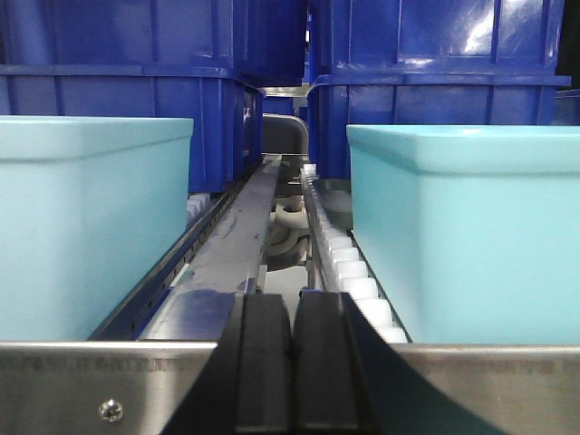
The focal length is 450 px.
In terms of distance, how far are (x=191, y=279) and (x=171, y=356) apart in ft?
0.368

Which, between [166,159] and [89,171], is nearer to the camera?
[89,171]

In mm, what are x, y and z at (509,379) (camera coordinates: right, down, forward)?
(101, 81, 206)

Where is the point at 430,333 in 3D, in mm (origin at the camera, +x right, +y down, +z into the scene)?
(73, 68, 235)

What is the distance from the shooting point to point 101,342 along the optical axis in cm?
20.6

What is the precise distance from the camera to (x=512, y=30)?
2.051 feet

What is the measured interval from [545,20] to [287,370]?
27.66 inches

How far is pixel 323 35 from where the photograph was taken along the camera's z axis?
0.668 meters

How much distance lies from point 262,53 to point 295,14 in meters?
0.246

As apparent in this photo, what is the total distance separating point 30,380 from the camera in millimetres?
197

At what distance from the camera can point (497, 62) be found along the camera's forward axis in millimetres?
634

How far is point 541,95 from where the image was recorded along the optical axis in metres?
0.611

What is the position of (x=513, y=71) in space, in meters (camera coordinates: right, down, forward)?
(0.309, -0.182, 0.625)

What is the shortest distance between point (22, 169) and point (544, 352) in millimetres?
258

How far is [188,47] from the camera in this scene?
59.1cm

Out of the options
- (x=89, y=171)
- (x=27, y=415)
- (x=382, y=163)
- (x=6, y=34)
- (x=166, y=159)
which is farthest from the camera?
(x=6, y=34)

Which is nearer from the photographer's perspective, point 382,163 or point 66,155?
point 66,155

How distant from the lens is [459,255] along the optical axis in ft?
0.727

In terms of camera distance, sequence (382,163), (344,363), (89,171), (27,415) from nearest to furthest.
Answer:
(344,363) < (27,415) < (89,171) < (382,163)

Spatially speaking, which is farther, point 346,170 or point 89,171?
point 346,170

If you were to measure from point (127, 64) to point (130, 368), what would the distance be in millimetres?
476

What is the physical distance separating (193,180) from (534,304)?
1.478 ft

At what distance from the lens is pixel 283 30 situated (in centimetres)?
85.7
